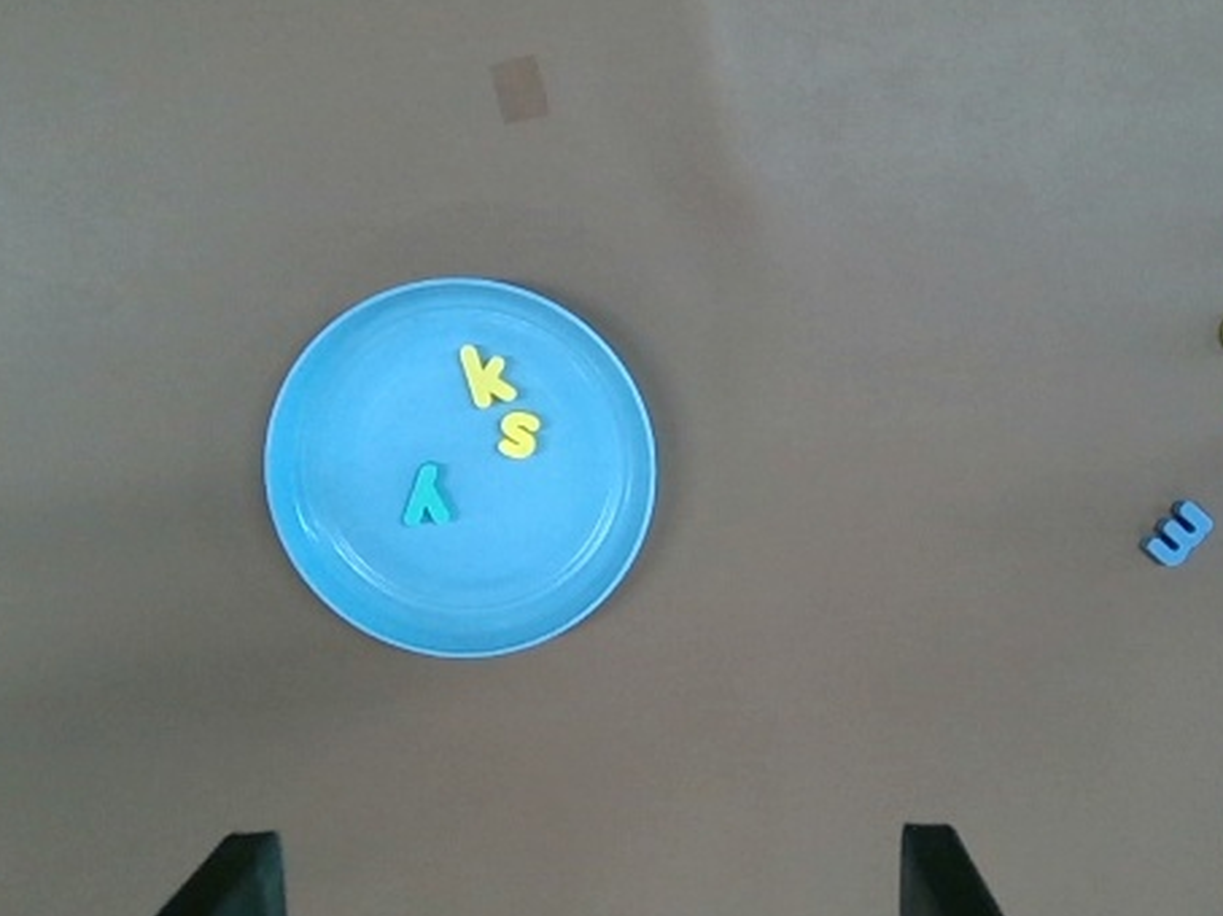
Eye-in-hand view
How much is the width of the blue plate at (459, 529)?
197 mm
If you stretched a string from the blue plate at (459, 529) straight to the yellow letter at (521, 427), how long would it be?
65 mm
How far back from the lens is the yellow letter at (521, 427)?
548 mm
